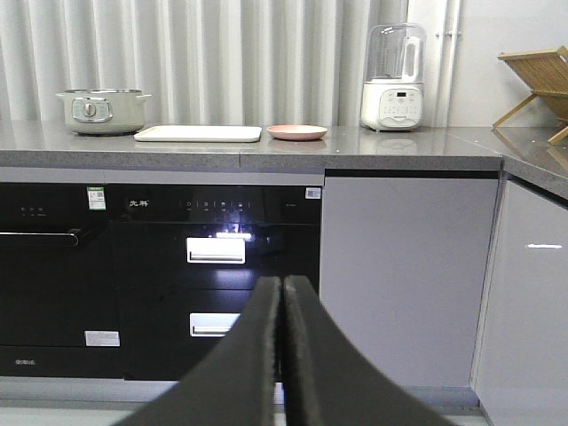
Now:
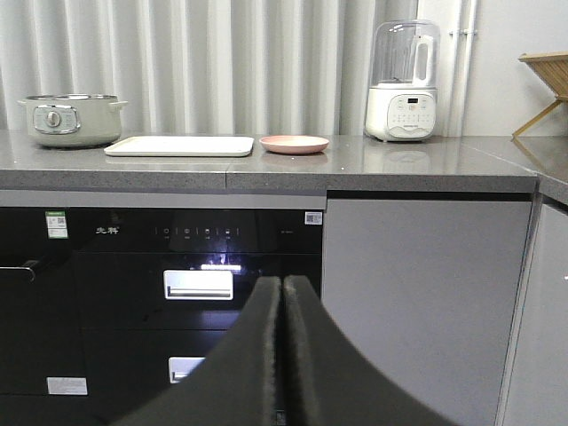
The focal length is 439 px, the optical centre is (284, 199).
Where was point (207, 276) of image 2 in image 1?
[222, 243]
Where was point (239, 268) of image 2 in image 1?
[249, 236]
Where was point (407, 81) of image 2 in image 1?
[397, 77]
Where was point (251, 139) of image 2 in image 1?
[259, 128]
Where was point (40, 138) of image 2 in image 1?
[77, 126]
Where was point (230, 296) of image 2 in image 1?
[242, 261]
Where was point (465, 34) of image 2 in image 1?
[450, 35]
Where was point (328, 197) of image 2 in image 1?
[326, 175]
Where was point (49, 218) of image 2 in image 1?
[90, 193]
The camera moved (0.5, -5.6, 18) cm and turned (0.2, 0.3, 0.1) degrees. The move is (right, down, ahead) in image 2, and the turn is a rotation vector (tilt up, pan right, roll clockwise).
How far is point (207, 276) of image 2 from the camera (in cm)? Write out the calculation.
Same point in image 1: (222, 243)
Lens distortion: small
Corrected for the turn = (222, 243) rotated by (-0.2, -0.3, -0.1) degrees = (220, 245)
Parallax in y = 245 - 276 = -31 px
Pixels from centre = 245 - 199 = 46 px
Depth = (focal length × move down - pixels from centre × move ahead) / parallax = (439 × (-5.6) - 46 × 18) / (-31) = (-2458.4 - 828) / (-31) = -3286.4 / (-31) = 106.0 cm
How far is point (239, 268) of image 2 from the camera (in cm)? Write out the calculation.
Same point in image 1: (249, 236)
Lens distortion: small
Corrected for the turn = (249, 236) rotated by (-0.2, -0.3, -0.1) degrees = (247, 238)
Parallax in y = 238 - 268 = -30 px
Pixels from centre = 238 - 199 = 39 px
Depth = (focal length × move down - pixels from centre × move ahead) / parallax = (439 × (-5.6) - 39 × 18) / (-30) = (-2458.4 - 702) / (-30) = -3160.4 / (-30) = 105.3 cm
